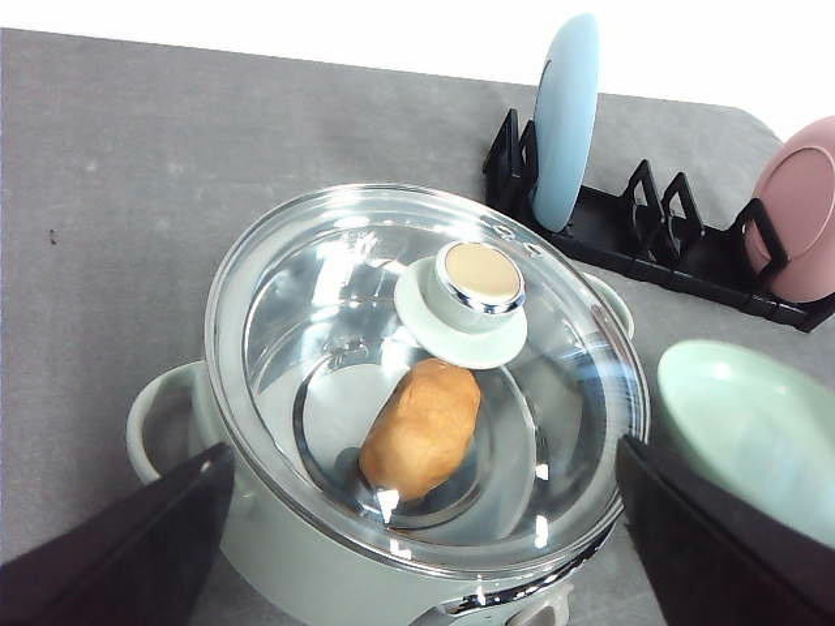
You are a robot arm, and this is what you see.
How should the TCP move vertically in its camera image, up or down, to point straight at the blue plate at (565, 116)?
up
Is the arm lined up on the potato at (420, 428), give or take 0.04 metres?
nope
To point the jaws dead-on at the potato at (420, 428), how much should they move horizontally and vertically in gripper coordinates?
left 0.005 metres and down 0.102 metres
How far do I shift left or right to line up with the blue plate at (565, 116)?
right 0.116 metres
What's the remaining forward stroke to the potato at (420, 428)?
0.177 metres
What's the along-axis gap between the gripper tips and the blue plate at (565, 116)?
0.425 metres
